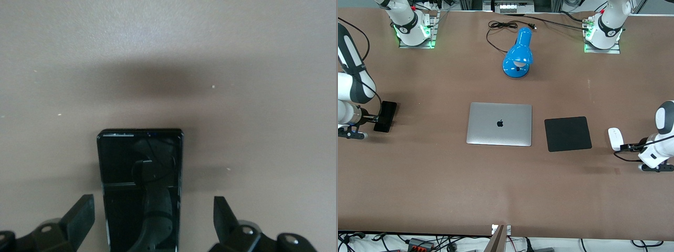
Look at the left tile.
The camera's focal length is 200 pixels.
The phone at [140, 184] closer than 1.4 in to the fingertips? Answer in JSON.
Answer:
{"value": true}
